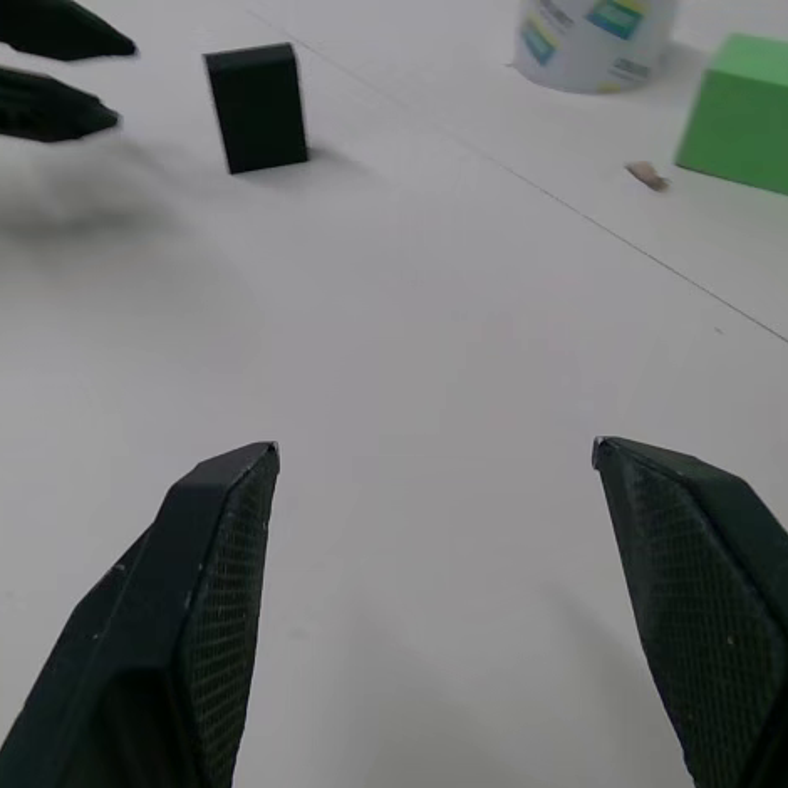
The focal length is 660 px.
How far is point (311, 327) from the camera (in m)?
0.259
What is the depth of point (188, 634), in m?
0.061
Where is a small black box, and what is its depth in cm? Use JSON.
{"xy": [254, 82], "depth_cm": 30.8}
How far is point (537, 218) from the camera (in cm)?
31.1
